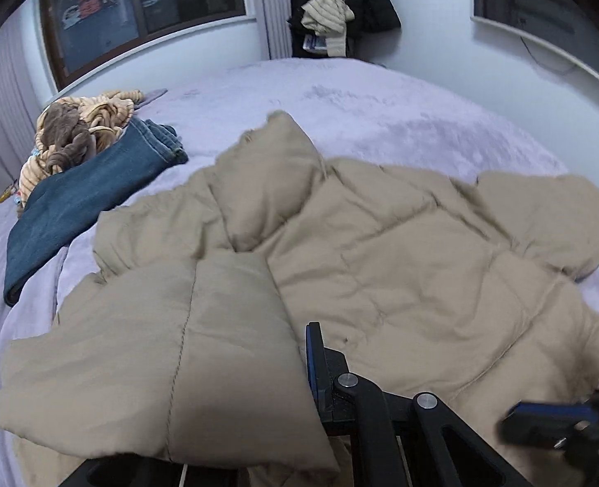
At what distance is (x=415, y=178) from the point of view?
0.717 feet

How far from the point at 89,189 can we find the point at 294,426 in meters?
0.47

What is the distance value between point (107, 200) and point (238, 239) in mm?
288

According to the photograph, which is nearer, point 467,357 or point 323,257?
point 467,357

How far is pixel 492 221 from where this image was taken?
181mm

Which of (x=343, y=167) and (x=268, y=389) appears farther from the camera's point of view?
(x=343, y=167)

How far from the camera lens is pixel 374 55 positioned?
1.40m

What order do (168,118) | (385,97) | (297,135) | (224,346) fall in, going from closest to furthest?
(224,346) → (297,135) → (385,97) → (168,118)

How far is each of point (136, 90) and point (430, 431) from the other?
1.26 m

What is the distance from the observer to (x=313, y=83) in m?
0.62

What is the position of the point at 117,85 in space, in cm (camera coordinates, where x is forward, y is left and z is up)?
(103.1, 109.8, 100.7)

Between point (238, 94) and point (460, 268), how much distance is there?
0.70 metres

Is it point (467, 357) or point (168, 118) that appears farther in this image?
point (168, 118)

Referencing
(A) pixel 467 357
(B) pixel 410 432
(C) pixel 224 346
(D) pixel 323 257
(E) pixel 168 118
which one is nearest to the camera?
(B) pixel 410 432

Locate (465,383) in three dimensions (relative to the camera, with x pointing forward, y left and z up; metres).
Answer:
(0.111, -0.101, -0.081)

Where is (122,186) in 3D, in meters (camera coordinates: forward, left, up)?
(0.317, 0.272, 0.095)

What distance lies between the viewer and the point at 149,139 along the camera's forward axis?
381 millimetres

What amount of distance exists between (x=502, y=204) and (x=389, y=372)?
0.666 feet

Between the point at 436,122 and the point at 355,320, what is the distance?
406 mm

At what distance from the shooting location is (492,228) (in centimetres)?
17.7

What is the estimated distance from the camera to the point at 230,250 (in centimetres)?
17.7

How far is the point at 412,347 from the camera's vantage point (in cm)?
13.5

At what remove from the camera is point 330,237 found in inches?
7.33
